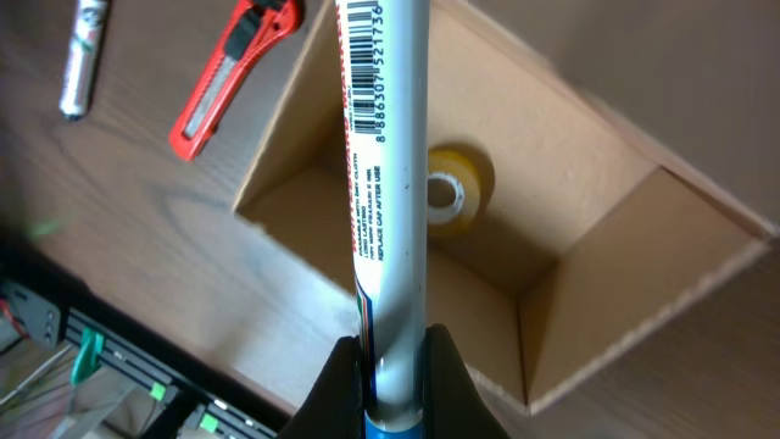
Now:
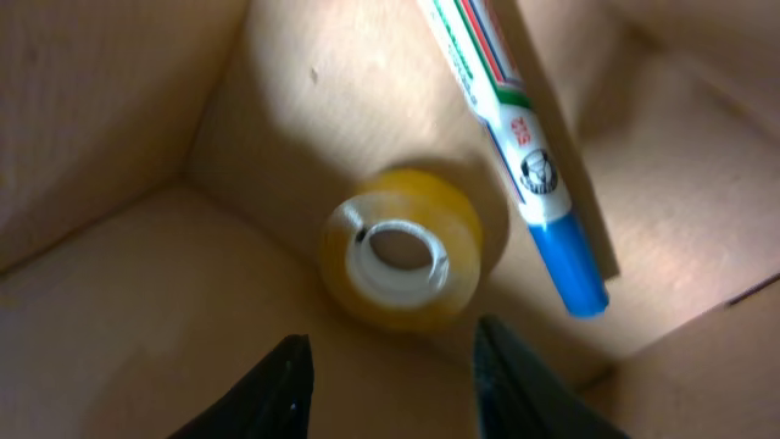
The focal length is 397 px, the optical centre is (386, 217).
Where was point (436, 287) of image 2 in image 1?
[457, 210]
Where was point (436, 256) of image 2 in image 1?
[458, 194]
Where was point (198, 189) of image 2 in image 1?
[323, 165]
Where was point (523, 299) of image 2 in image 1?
[504, 219]
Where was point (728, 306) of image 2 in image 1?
[608, 213]
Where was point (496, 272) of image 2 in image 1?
[489, 204]
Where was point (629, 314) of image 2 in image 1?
[561, 223]
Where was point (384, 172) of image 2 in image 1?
[429, 150]
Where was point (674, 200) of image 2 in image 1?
[573, 158]
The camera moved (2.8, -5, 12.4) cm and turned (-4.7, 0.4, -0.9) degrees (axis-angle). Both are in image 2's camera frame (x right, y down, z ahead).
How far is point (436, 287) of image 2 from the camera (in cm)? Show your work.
Match in image 1: (457, 210)
Lens distortion: small
Corrected for the turn = (457, 210) rotated by (4.7, -0.4, 0.9) degrees = (455, 178)
Shift in y = 178 - 287 = -109 px
Pixels from centre = 178 - 217 = -39 px
Depth = (focal length * move down - pixels from centre * move ahead) / shift = (397 * (-5) - (-39) * 12.4) / (-109) = (-1985 - (-483.6)) / (-109) = -1501.4 / (-109) = 13.8 cm
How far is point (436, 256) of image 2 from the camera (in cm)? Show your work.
Match in image 1: (458, 194)
Lens distortion: small
Corrected for the turn = (458, 194) rotated by (4.7, -0.4, 0.9) degrees = (456, 162)
Shift in y = 162 - 256 = -94 px
Pixels from centre = 162 - 217 = -55 px
Depth = (focal length * move down - pixels from centre * move ahead) / shift = (397 * (-5) - (-55) * 12.4) / (-94) = (-1985 - (-682)) / (-94) = -1303 / (-94) = 13.9 cm
